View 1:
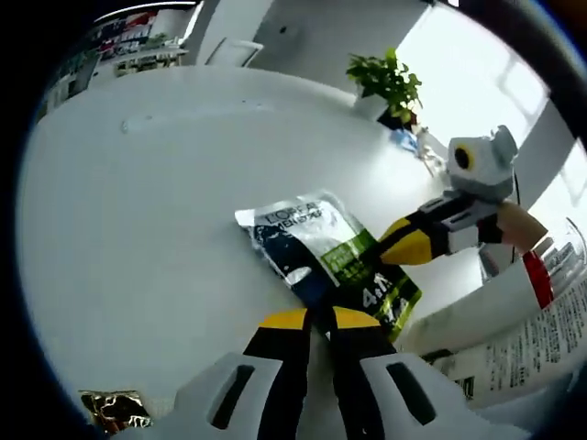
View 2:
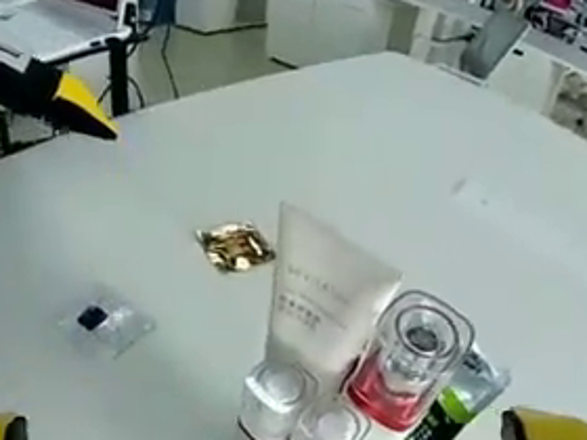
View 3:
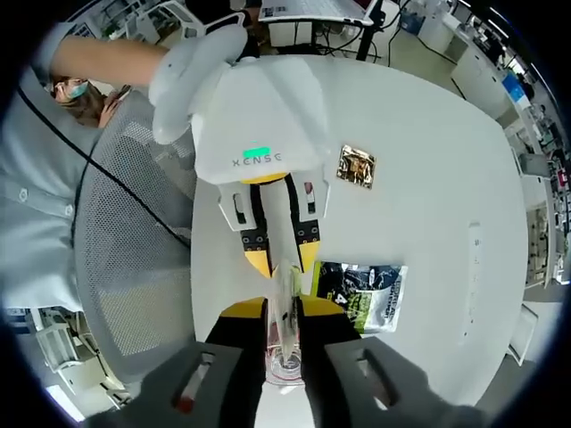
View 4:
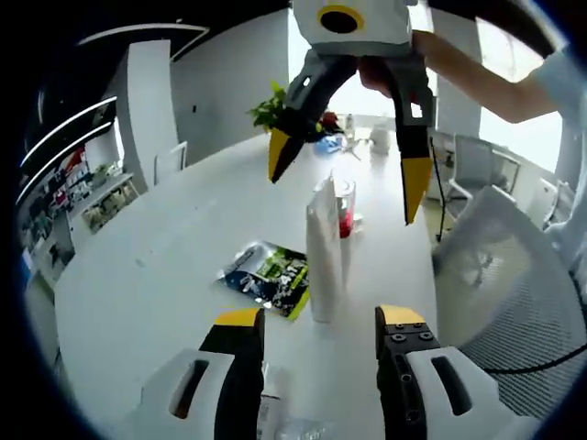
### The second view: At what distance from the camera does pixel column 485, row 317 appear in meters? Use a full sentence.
Judging by eye, pixel column 485, row 317 is 0.402 metres from the camera.

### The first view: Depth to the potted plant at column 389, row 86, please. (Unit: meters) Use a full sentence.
Along the camera's viewing axis, the potted plant at column 389, row 86 is 0.599 metres out.

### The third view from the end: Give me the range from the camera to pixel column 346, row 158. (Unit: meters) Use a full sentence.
Looking through the camera, pixel column 346, row 158 is about 0.613 metres away.

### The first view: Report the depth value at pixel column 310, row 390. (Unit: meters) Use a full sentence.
The camera is separated from pixel column 310, row 390 by 0.085 metres.

